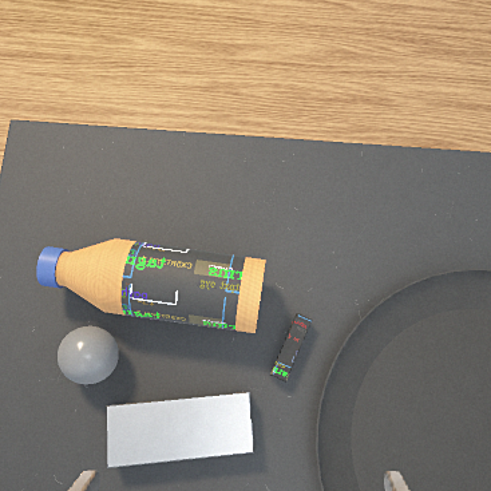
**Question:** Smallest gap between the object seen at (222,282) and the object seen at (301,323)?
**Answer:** about 2.4 centimetres

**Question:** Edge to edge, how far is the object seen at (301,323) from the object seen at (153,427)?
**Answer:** about 2.1 centimetres

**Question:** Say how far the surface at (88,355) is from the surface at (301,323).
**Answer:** about 15.8 centimetres

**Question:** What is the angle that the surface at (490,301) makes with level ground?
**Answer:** about 23 deg

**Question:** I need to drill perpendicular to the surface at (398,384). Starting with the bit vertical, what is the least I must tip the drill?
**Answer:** about 0 deg

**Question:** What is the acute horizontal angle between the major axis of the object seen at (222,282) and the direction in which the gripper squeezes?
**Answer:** about 8 deg

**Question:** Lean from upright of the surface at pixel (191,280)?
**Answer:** about 88 deg

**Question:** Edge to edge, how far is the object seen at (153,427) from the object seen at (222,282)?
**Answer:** about 4.3 centimetres

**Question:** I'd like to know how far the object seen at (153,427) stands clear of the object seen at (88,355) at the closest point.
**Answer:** about 1.8 centimetres

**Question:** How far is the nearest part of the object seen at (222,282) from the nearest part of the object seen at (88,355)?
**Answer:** about 1.2 centimetres

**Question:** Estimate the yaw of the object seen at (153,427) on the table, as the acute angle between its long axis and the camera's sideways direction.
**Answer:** about 5 deg

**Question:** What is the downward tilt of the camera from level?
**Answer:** about 73 deg

